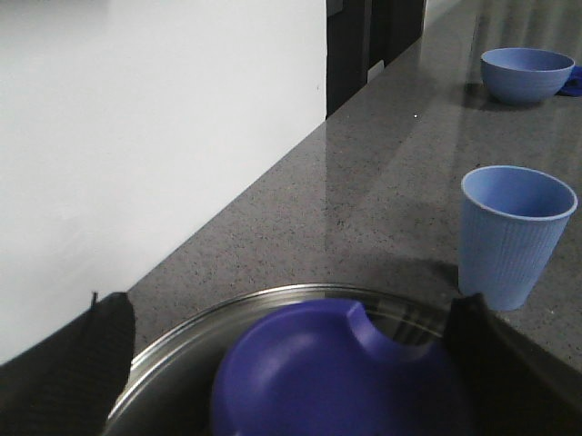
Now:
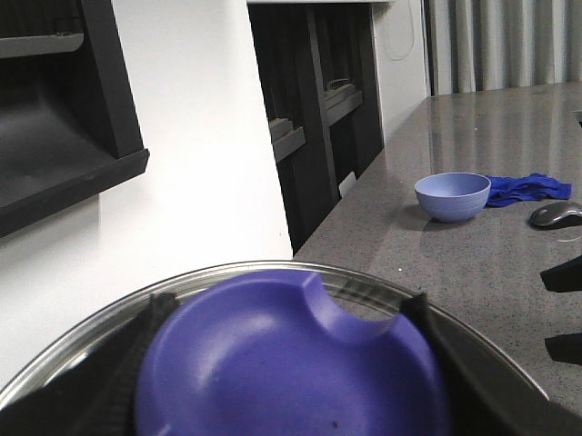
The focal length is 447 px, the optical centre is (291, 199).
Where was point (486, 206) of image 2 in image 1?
[558, 93]
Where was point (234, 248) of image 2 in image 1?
[269, 85]
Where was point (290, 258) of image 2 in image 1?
[322, 121]
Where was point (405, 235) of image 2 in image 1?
[459, 111]
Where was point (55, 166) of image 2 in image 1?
out of view
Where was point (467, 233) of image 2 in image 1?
[535, 117]
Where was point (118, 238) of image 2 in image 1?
[136, 17]
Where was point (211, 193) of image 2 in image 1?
[252, 2]
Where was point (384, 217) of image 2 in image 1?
[434, 91]
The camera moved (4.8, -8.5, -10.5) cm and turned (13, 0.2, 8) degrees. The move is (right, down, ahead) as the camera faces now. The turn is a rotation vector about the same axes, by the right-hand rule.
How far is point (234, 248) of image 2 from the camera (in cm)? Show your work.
In image 1: (269, 85)
Lens distortion: small
With the camera's turn undone = (269, 85) rotated by (-13, -0.2, -8) degrees = (260, 193)
Shift in y = 193 − 248 = -55 px
Pixels from centre = 193 − 199 = -6 px
Depth = (focal length × move down − pixels from centre × move ahead) / shift = (447 × (-8.5) − (-6) × (-10.5)) / (-55) = (-3799.5 − 63) / (-55) = -3862.5 / (-55) = 70.2 cm
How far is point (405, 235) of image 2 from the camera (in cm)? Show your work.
In image 1: (459, 111)
Lens distortion: small
With the camera's turn undone = (459, 111) rotated by (-13, -0.2, -8) degrees = (447, 192)
Shift in y = 192 − 235 = -43 px
Pixels from centre = 192 − 199 = -7 px
Depth = (focal length × move down − pixels from centre × move ahead) / shift = (447 × (-8.5) − (-7) × (-10.5)) / (-43) = (-3799.5 − 73.5) / (-43) = -3873 / (-43) = 90.1 cm
